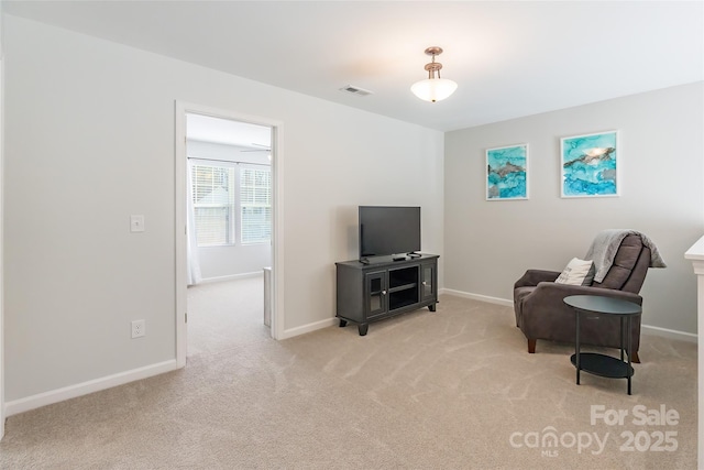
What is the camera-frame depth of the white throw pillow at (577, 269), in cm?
341.6
